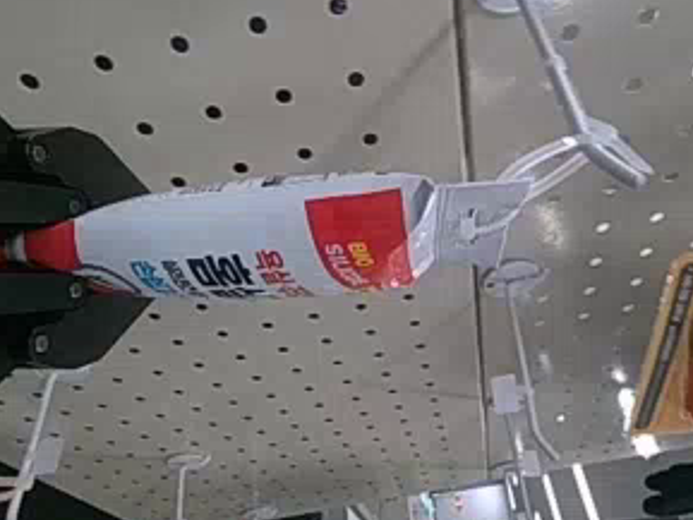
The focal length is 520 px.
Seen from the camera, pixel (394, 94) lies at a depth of two hundred six millimetres.
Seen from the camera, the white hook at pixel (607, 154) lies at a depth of one hundred eighteen millimetres.
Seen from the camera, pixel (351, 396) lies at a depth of four hundred millimetres.
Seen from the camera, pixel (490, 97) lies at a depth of two hundred eight millimetres.
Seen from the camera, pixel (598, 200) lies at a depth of two hundred fifty-five millimetres.
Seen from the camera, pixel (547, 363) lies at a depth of three hundred eighty-four millimetres.
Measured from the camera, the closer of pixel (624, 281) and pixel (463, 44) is pixel (463, 44).
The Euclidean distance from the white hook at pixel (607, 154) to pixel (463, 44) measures ninety-five millimetres.
